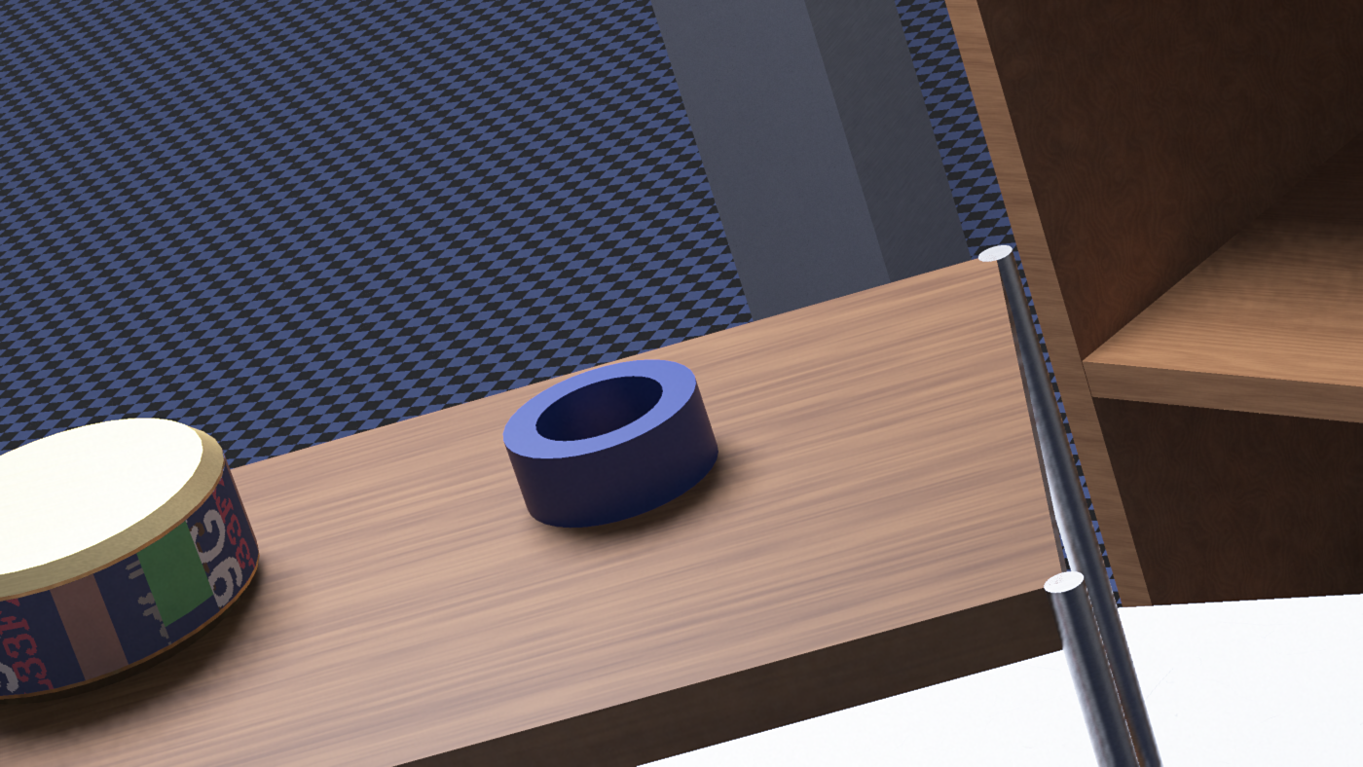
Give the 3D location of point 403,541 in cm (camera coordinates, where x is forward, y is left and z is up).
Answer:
(113.8, 6.7, -3.8)

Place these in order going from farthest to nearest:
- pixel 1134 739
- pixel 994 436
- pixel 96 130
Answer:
pixel 96 130
pixel 1134 739
pixel 994 436

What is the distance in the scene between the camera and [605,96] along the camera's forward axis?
16.024ft

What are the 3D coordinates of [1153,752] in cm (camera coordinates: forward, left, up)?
(124.4, -12.5, -9.8)

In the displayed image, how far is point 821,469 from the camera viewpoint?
1105mm

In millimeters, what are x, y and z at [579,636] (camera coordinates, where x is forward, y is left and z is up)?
(1063, 23, -57)

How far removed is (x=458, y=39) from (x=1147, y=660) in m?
3.75

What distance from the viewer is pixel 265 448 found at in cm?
430.9

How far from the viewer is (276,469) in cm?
120.1

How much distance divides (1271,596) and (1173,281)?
0.532ft

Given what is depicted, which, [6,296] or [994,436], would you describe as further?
[6,296]

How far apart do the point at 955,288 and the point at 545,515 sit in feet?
0.42

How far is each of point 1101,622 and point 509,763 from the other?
0.803 ft

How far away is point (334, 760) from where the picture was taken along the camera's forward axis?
1044mm

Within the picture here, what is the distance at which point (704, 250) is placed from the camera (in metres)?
4.42

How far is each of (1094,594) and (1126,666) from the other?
24mm

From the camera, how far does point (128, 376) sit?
4.57 metres

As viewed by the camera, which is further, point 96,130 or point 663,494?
point 96,130

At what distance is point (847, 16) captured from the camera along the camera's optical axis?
375.3 cm

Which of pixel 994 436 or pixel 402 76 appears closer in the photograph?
pixel 994 436

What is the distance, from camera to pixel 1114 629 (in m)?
1.23

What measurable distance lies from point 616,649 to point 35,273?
3.92m

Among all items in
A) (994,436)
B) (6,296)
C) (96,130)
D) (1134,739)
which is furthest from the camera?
(96,130)
